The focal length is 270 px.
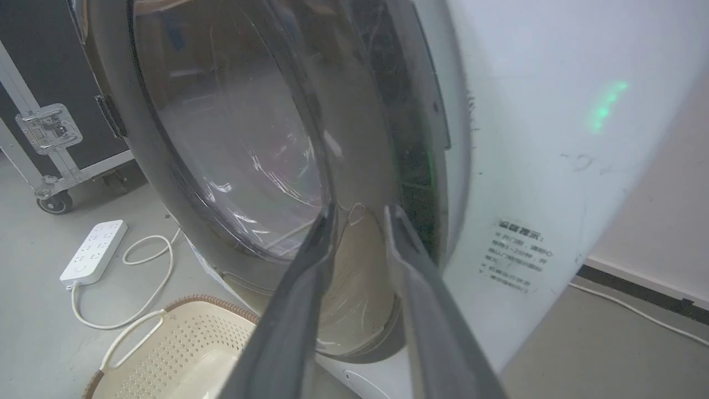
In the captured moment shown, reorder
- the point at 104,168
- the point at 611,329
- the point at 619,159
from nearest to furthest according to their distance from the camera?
the point at 619,159
the point at 611,329
the point at 104,168

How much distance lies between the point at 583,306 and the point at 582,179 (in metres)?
0.731

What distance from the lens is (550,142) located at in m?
0.116

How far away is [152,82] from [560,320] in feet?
2.871

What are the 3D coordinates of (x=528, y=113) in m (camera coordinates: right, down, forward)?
(0.077, -0.037, 0.116)

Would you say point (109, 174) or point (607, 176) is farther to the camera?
point (109, 174)

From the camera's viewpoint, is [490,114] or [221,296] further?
[221,296]

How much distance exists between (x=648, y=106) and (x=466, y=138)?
0.067 metres

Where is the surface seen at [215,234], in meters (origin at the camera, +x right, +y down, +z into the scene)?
(-0.192, 0.051, 0.377)

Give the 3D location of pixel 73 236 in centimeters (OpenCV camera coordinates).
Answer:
(-93.6, 12.9, 86.7)

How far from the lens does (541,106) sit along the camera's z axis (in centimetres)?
11.2

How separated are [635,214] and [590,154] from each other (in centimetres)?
66.1

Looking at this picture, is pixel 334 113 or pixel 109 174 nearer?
pixel 334 113

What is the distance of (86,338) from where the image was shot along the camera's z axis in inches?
23.15

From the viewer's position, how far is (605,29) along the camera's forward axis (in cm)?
9.0

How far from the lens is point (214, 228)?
1.241 ft

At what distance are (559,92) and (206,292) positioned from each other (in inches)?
30.87

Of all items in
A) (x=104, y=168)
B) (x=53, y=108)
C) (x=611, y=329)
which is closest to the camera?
(x=611, y=329)

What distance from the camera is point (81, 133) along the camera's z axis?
0.832 metres

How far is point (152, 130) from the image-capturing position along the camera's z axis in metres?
0.360

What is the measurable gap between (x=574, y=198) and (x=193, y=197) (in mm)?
423

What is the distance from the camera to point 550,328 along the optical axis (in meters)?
0.587

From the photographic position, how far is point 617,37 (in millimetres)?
89
